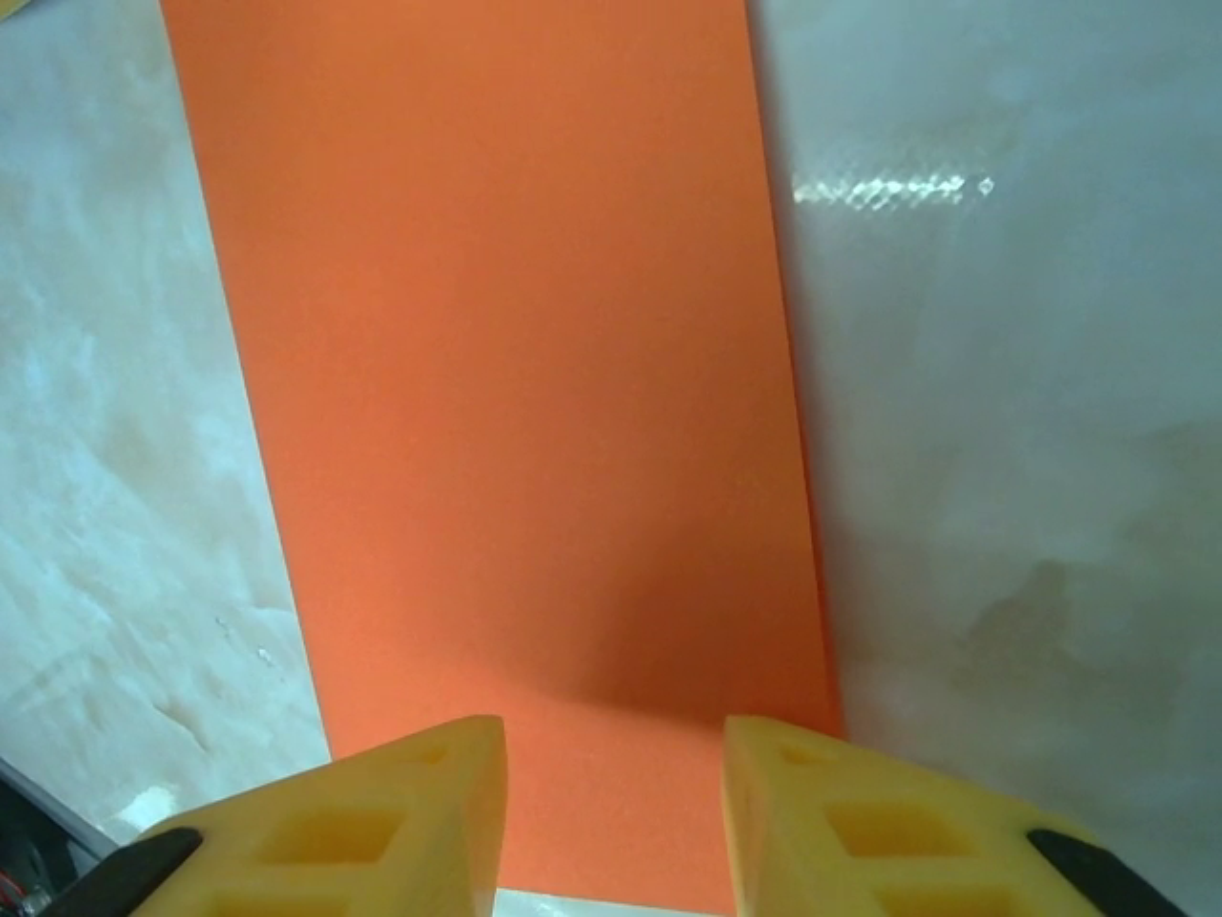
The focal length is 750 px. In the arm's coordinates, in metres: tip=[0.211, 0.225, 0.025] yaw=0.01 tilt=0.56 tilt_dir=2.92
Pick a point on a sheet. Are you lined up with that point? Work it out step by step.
Sheet: at (518, 383)
Spot straight below the gripper: (664, 697)
Offset right in the image ≈ -0.022 m
Offset up in the image ≈ 0.041 m
Image right, in the arm's axes = (cos(yaw), sin(yaw)) = (cos(0.01), sin(0.01)) = (1.000, 0.010)
Image up, in the arm's axes = (-sin(yaw), cos(yaw)) = (-0.010, 1.000)
Move = offset right × image right + offset up × image up = -0.022 × (1.000, 0.010) + 0.041 × (-0.010, 1.000) = (-0.022, 0.041) m
Goal = tip + move = (0.211, 0.225) + (-0.022, 0.041) = (0.189, 0.266) m
Length of the move = √((-0.022)² + 0.041²) = 0.047 m
Lined up (within 0.02 m)? 0.047 ≥ 0.02, so no
